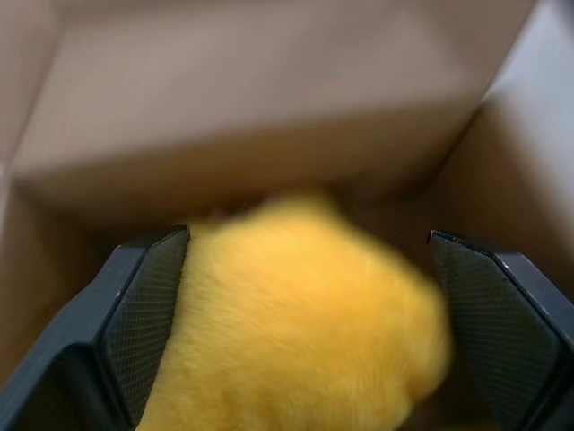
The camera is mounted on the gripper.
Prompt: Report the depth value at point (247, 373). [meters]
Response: 0.076

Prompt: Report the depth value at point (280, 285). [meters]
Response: 0.084

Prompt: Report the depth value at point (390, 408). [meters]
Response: 0.075

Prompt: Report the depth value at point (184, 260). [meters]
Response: 0.092

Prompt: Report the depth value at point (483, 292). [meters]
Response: 0.076

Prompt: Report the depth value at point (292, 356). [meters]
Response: 0.075

